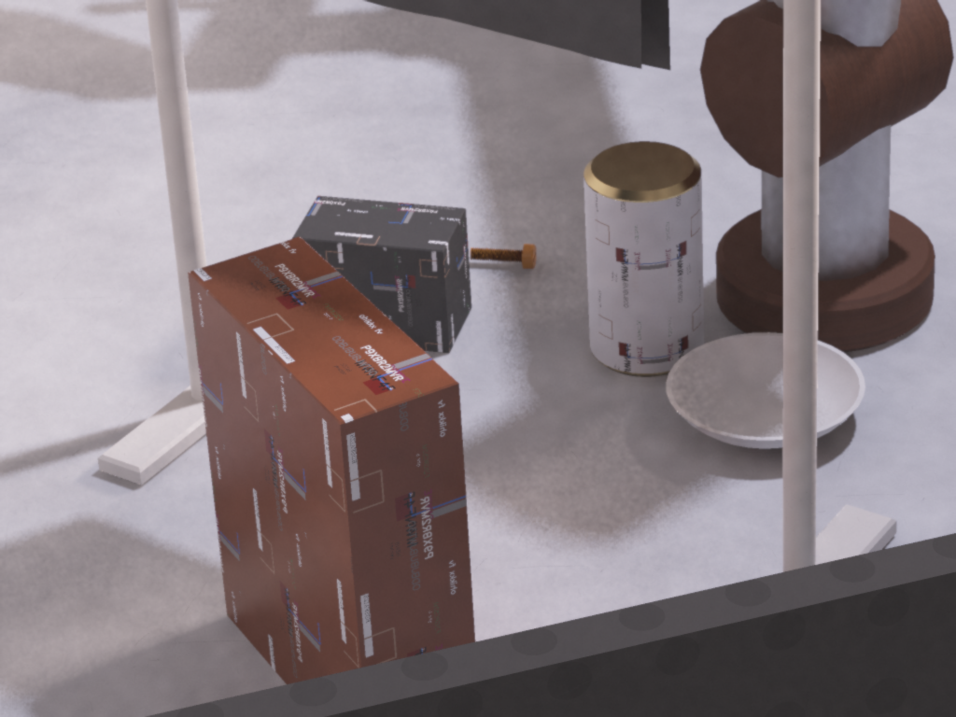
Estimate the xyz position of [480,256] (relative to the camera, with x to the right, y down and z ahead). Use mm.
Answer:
(1, -62, 1936)

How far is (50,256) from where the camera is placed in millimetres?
1977

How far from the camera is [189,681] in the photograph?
1607mm

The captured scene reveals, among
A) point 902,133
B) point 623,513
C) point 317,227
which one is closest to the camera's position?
point 623,513

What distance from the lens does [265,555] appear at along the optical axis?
1.567 m

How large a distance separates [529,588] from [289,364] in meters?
0.254

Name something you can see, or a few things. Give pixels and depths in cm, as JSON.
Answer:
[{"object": "bowl", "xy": [751, 388], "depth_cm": 180.3}]

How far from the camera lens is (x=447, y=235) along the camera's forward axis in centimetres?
183.5

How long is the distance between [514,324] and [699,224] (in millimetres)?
147

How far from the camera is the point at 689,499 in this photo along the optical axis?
172.1 cm

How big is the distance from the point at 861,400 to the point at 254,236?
43.2 cm

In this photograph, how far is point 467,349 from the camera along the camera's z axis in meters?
1.861

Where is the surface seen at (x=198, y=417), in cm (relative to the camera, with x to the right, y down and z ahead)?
(-15.7, 3.3, 179.1)

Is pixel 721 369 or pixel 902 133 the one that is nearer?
pixel 721 369

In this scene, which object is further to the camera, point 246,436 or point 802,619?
point 246,436

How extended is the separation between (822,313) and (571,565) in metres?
0.246

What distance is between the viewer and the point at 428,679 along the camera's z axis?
100.9cm

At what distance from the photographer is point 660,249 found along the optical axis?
1777 mm
